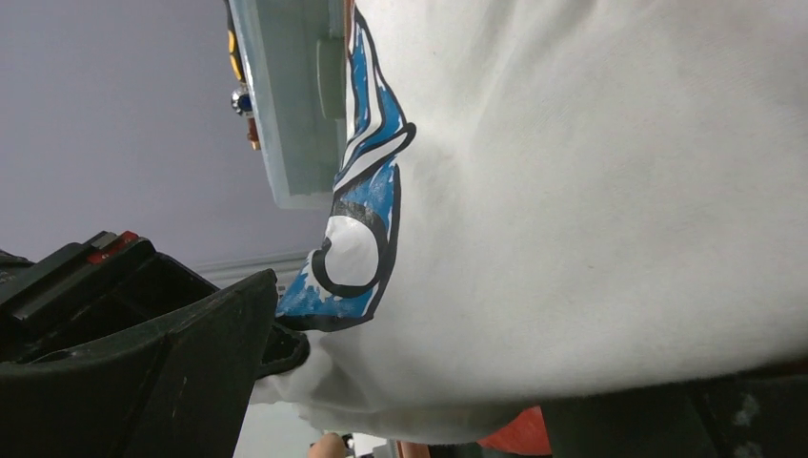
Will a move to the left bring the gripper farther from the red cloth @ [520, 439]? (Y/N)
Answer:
Y.
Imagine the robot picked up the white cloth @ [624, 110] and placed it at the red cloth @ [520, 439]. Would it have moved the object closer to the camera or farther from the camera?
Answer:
Farther.
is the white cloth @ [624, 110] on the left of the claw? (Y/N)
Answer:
N.
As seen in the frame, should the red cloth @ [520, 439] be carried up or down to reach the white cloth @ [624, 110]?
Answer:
Up.
